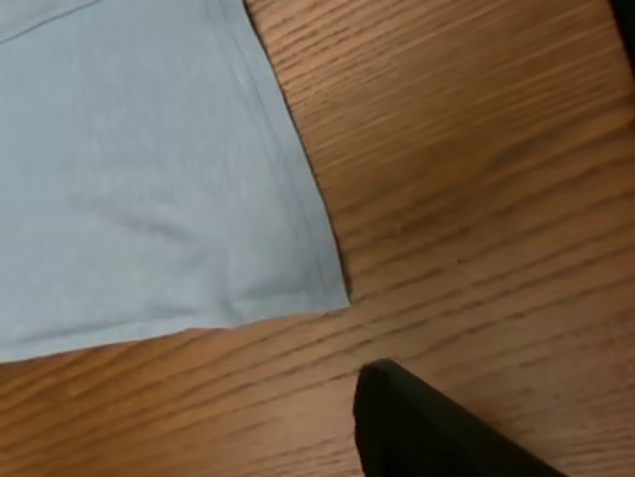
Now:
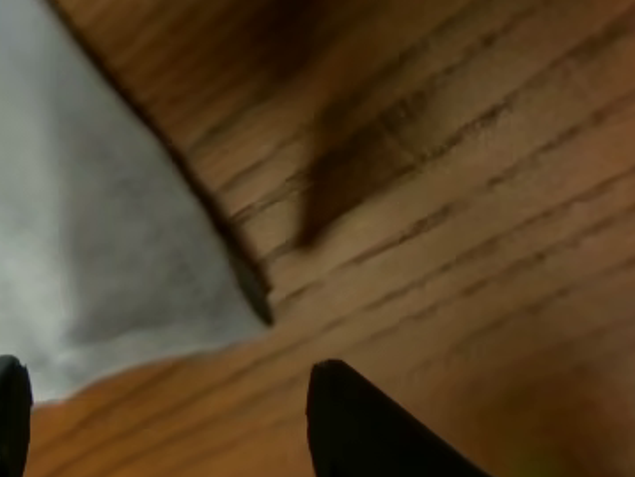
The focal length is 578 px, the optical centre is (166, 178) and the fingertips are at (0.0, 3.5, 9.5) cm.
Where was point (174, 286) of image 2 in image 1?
[311, 274]
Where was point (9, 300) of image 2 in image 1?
[223, 267]
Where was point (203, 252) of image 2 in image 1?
[328, 262]
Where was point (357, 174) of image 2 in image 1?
[401, 244]
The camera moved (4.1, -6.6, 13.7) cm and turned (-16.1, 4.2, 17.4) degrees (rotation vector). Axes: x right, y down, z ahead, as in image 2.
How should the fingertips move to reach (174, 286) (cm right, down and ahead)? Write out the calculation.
Same point in image 1: (311, 274)
Lens distortion: small
With the camera's turn undone = (311, 274) rotated by (16.1, -4.2, -17.4) degrees = (265, 72)
Disparity in y = 72 - 286 = -214 px
Pixels from centre = 72 - 178 = -106 px
Depth = (focal length * move down - pixels from centre * move ahead) / disparity = (578 * (-6.6) - (-106) * 13.7) / (-214) = (-3814.8 - (-1452.2)) / (-214) = -2362.6 / (-214) = 11.0 cm
Right of the camera = (x - centre x) * depth / focal length = (174 - 166) * 11.0 / 578 = 0.2 cm
Down from the camera = (y - centre y) * depth / focal length = (286 - 178) * 11.0 / 578 = 2.1 cm
From the fingertips = (right, down, depth) - fingertips = (0.2, 2.1, 11.0) - (0.0, 3.5, 9.5) = (0.2, -1.4, 1.5) cm
Between the fingers? no
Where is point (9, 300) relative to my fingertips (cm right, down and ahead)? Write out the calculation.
Same point in image 1: (223, 267)
Lens distortion: small
With the camera's turn undone = (223, 267) rotated by (16.1, -4.2, -17.4) degrees = (180, 91)
Disparity in y = 91 - 300 = -209 px
Pixels from centre = 91 - 178 = -87 px
Depth = (focal length * move down - pixels from centre * move ahead) / disparity = (578 * (-6.6) - (-87) * 13.7) / (-209) = (-3814.8 - (-1191.9)) / (-209) = -2622.9 / (-209) = 12.5 cm
Right of the camera = (x - centre x) * depth / focal length = (9 - 166) * 12.5 / 578 = -3.4 cm
Down from the camera = (y - centre y) * depth / focal length = (300 - 178) * 12.5 / 578 = 2.6 cm
From the fingertips = (right, down, depth) - fingertips = (-3.4, 2.6, 12.5) - (0.0, 3.5, 9.5) = (-3.4, -0.9, 3.0) cm
Between the fingers? no
